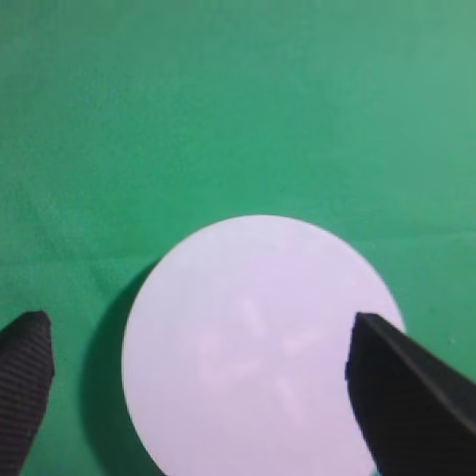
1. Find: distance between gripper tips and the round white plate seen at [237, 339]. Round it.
Around 3 inches
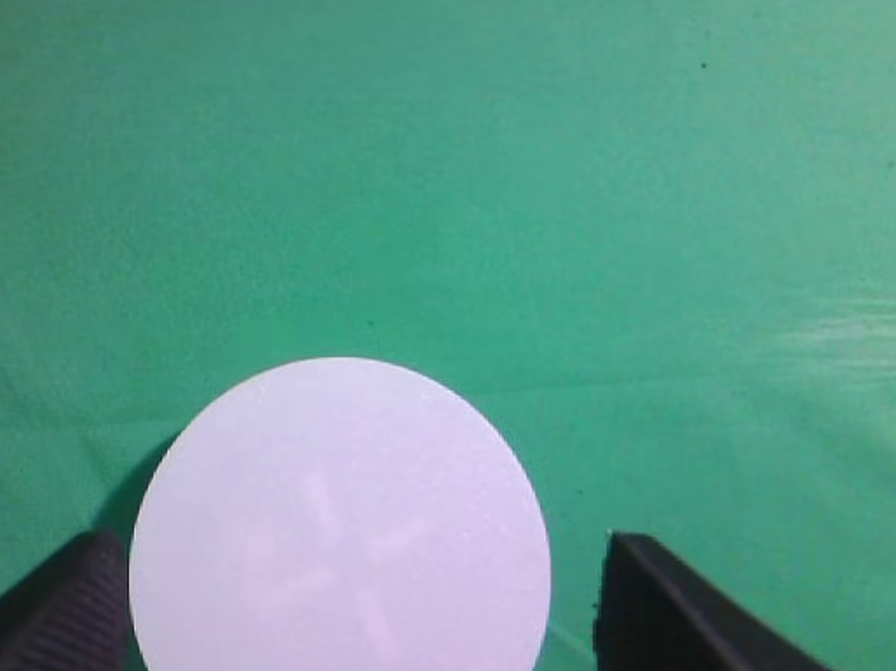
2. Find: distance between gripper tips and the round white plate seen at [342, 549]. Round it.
Around 5 inches
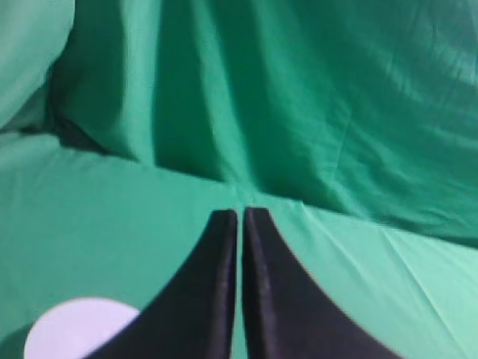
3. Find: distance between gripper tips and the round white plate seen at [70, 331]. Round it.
Around 12 inches
